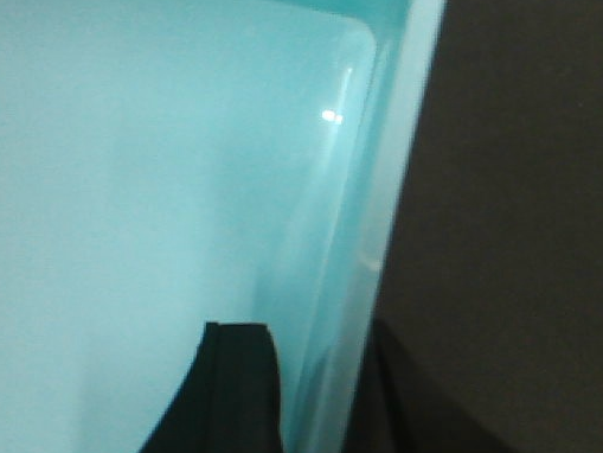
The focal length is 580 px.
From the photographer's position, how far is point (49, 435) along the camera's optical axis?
176 mm

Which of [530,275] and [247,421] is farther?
[530,275]

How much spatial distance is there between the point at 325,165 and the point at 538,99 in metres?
0.368

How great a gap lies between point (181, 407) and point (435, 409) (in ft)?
0.117

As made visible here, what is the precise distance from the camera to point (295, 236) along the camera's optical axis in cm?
17.9

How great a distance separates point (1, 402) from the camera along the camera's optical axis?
0.175m

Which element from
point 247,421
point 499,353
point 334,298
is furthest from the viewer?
point 499,353

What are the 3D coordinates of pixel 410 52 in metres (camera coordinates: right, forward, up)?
(0.020, 0.106, 0.032)

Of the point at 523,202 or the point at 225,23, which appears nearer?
the point at 225,23

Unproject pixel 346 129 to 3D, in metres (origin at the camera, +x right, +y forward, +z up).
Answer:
(0.014, 0.175, 0.029)

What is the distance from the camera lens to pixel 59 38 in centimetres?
17.3

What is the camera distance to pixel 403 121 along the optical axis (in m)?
0.105

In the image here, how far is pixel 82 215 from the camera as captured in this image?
6.85 inches

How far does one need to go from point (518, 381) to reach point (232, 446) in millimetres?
372

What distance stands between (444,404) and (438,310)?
0.338 meters

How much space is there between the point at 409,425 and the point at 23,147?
145 millimetres

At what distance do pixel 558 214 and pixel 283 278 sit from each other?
13.39 inches

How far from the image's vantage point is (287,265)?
178mm

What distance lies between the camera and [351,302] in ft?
0.358

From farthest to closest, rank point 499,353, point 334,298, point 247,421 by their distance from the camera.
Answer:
point 499,353 > point 334,298 > point 247,421

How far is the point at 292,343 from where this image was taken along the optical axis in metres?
0.175

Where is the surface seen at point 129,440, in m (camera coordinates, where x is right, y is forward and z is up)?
(-0.052, 0.180, -0.065)
